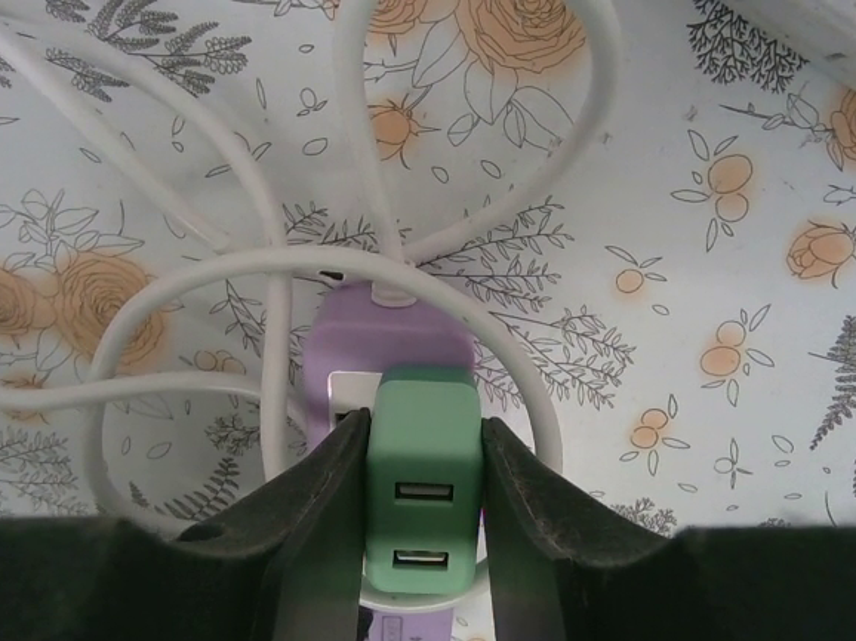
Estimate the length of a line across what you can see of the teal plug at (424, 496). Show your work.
True span ≈ 5.5 cm
Opposite edges: (424, 367), (424, 592)
Span in pixels = 592 - 367 = 225 px
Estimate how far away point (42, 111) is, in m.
0.184
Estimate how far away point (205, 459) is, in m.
0.228
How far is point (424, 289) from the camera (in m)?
0.148
